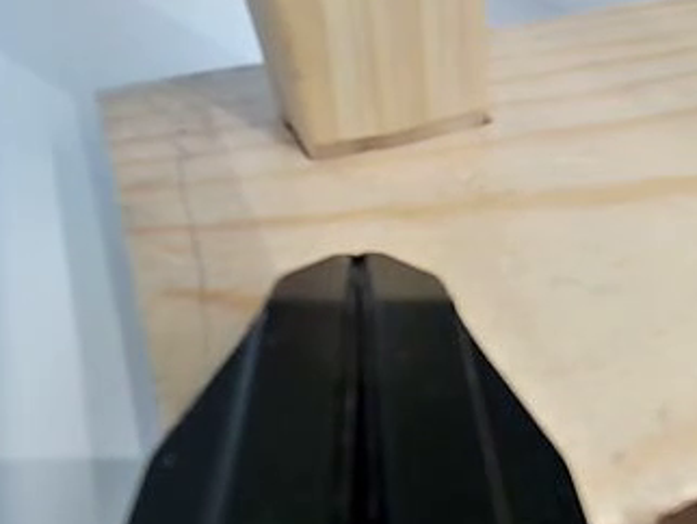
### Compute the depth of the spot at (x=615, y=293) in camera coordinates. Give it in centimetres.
10.7cm

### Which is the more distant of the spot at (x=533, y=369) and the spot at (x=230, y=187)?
the spot at (x=230, y=187)

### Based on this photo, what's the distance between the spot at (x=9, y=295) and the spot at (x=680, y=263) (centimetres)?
11.7cm

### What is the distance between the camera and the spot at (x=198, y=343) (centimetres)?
10.0cm

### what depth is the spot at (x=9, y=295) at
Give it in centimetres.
11.7cm

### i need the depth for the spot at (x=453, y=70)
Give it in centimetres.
12.5cm

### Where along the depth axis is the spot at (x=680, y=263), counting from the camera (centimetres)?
11.2cm

